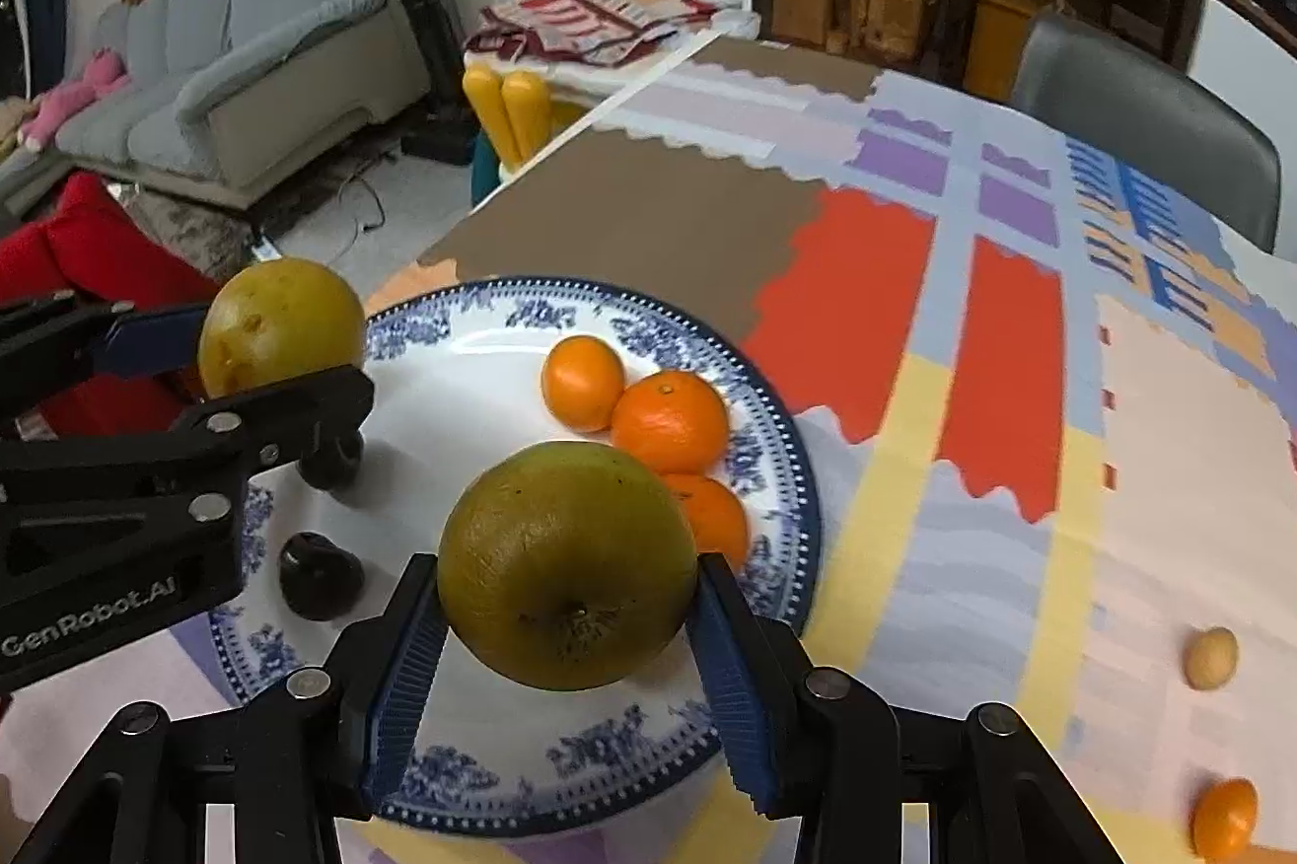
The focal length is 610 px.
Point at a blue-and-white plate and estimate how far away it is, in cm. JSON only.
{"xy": [510, 759], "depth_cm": 14.8}
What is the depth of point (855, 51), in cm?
98.5
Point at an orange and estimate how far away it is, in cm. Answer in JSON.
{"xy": [582, 377], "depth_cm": 20.7}
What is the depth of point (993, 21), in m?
0.700
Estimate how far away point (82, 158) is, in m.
2.051
